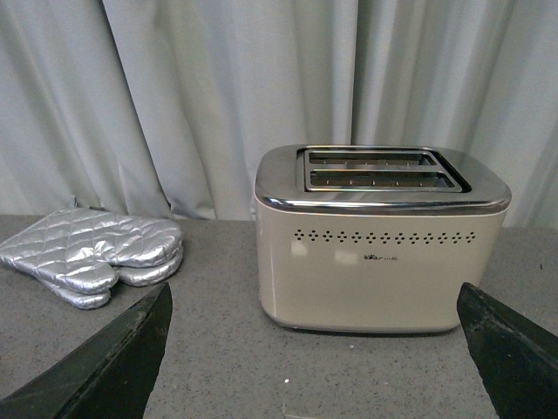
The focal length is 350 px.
> Is the tool tip left of the toaster?
[A] No
[B] Yes
B
> How far is the toaster beyond where the jaws currently end, along the gripper axis?
[A] 19.2 centimetres
[B] 37.0 centimetres
A
